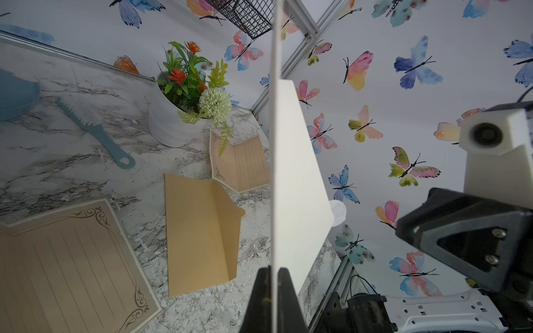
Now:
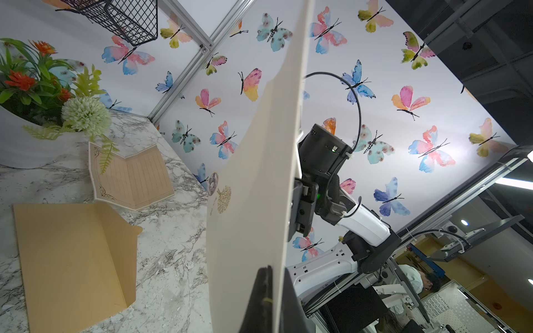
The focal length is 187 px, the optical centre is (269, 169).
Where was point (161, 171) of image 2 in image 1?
[260, 160]
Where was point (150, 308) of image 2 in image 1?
[246, 287]
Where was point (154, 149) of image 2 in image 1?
[256, 139]
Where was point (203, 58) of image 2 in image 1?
[306, 48]
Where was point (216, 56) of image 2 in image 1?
[320, 44]
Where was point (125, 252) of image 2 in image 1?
[230, 230]
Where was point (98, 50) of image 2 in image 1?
[222, 49]
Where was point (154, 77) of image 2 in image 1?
[260, 72]
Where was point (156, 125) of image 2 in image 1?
[256, 117]
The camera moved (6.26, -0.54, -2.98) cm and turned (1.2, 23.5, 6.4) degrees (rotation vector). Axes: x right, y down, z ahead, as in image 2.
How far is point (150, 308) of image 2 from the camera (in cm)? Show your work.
Same point in image 1: (246, 287)
Lens distortion: small, but non-square pixels can throw off triangulation
Depth ≈ 36.8 cm
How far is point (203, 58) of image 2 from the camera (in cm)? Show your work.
Same point in image 1: (306, 48)
Lens distortion: small, but non-square pixels can throw off triangulation
Depth ≈ 78.8 cm
